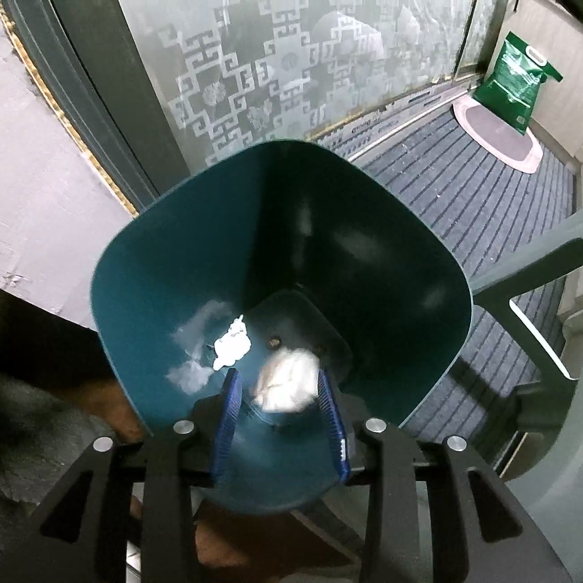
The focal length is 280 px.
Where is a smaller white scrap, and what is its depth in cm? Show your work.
Pixel: (232, 346)
Endpoints: (212, 368), (246, 329)
Size in the image = √((246 − 212)² + (368 − 329)²) = 52 px
Physical size ≈ 8.0 cm
Distance from the camera = focal length × physical size / size in the image = 280 × 8.0 / 52 = 43.1 cm
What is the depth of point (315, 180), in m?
0.226
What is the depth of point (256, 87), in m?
0.250
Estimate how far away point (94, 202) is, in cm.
18.6
